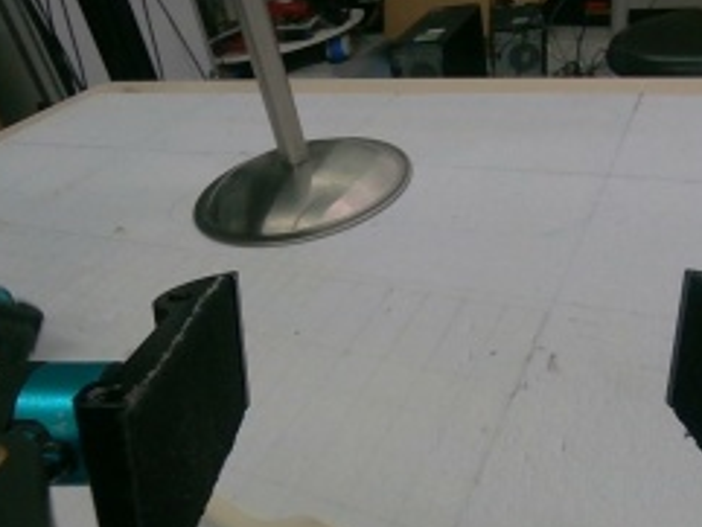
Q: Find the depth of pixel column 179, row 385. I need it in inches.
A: 3.1 in from the camera.
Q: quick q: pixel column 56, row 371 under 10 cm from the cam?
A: yes
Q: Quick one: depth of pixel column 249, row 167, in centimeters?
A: Maybe 46.1 cm.
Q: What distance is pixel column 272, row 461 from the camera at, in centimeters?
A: Estimated at 23.9 cm.
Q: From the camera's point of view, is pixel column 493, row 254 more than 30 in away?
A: no
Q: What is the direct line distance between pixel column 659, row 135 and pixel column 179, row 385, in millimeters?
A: That's roughly 398 mm.
